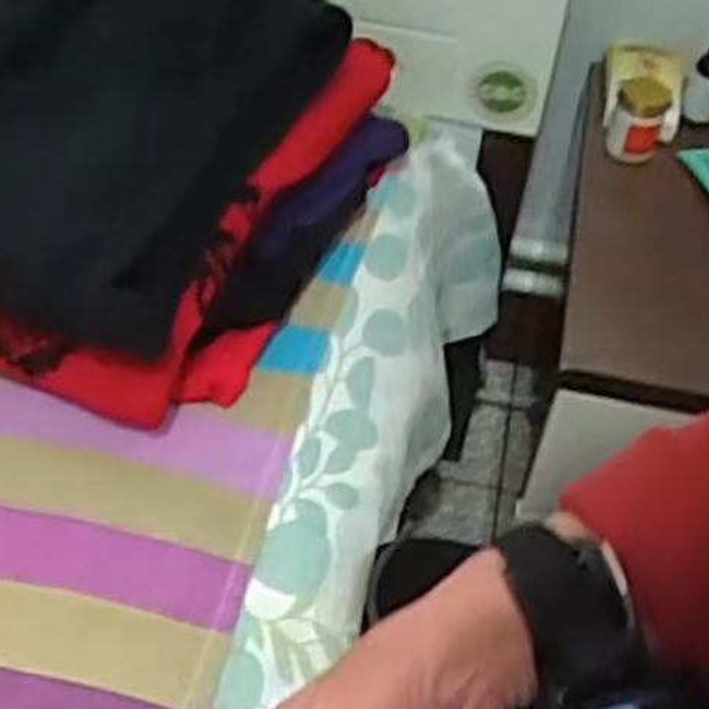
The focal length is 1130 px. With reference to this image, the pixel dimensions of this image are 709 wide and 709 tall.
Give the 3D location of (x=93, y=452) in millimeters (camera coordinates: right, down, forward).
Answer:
(-153, 58, 667)

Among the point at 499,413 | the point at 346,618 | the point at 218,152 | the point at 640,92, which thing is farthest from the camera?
the point at 499,413

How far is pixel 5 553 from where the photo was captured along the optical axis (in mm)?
612

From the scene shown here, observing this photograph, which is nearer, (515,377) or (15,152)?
(15,152)

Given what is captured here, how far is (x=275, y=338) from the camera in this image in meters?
0.743

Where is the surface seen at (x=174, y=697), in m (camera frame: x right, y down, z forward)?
(-0.091, 0.175, 0.576)

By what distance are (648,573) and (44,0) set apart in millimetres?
541

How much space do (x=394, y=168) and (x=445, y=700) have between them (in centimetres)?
52.1

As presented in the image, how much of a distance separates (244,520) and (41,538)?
11.5 cm

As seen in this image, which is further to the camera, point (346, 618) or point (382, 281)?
point (382, 281)

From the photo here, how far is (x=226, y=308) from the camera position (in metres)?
0.704

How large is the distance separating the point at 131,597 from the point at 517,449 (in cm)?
77.6

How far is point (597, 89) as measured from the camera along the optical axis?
1.064 m

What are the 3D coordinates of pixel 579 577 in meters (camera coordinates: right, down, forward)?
(0.082, 0.082, 0.414)

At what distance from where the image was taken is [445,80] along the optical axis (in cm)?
94.1

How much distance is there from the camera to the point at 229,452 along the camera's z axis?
673 millimetres

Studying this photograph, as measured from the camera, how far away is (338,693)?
15.37 inches

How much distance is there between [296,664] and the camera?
613 millimetres

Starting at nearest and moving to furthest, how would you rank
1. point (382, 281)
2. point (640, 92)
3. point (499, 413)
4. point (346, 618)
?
point (346, 618)
point (382, 281)
point (640, 92)
point (499, 413)

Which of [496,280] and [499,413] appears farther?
[499,413]

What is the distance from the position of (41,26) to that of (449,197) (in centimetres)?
34.9

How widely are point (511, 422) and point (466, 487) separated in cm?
9.7

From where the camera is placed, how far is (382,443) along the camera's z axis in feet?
2.369
